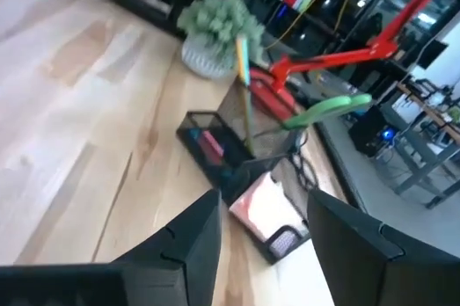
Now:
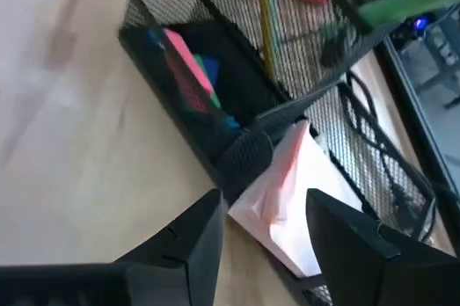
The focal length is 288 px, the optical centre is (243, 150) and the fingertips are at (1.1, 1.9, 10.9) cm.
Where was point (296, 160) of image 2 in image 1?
[259, 187]
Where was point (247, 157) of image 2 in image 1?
[237, 182]
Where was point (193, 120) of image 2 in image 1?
[211, 170]
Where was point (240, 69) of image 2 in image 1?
[234, 149]
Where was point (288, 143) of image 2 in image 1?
[258, 180]
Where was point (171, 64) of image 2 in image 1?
[202, 145]
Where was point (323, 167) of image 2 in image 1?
[278, 195]
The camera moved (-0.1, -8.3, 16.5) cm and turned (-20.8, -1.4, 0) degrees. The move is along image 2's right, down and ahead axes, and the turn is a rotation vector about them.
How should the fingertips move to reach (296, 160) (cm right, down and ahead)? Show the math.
Match in image 1: (259, 187)
Lens distortion: small
Without the rotation = (259, 187) rotated by (20.8, 1.4, 0) degrees = (267, 81)
Disparity in y = 81 - 160 = -79 px
Pixels from centre = 81 - 150 = -69 px
Depth = (focal length * move down - pixels from centre * move ahead) / disparity = (288 * (-8.3) - (-69) * 16.5) / (-79) = (-2390.4 - (-1138.5)) / (-79) = -1251.9 / (-79) = 15.8 cm
Right of the camera = (x - centre x) * depth / focal length = (296 - 243) * 15.8 / 288 = 2.9 cm
Down from the camera = (y - centre y) * depth / focal length = (160 - 150) * 15.8 / 288 = 0.5 cm
Offset = (right, down, depth) - fingertips = (2.9, 0.5, 15.8) - (1.1, 1.9, 10.9) = (1.8, -1.4, 4.9) cm
If I closed now, would that point be between the fingertips? no
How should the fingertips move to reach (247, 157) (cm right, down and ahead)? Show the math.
Match in image 1: (237, 182)
Lens distortion: small
Without the rotation = (237, 182) rotated by (20.8, 1.4, 0) degrees = (244, 76)
Disparity in y = 76 - 157 = -81 px
Pixels from centre = 76 - 150 = -74 px
Depth = (focal length * move down - pixels from centre * move ahead) / disparity = (288 * (-8.3) - (-74) * 16.5) / (-81) = (-2390.4 - (-1221)) / (-81) = -1169.4 / (-81) = 14.4 cm
Right of the camera = (x - centre x) * depth / focal length = (247 - 243) * 14.4 / 288 = 0.2 cm
Down from the camera = (y - centre y) * depth / focal length = (157 - 150) * 14.4 / 288 = 0.3 cm
Offset = (right, down, depth) - fingertips = (0.2, 0.3, 14.4) - (1.1, 1.9, 10.9) = (-0.9, -1.6, 3.5) cm
If I closed now, would that point be between the fingertips? no
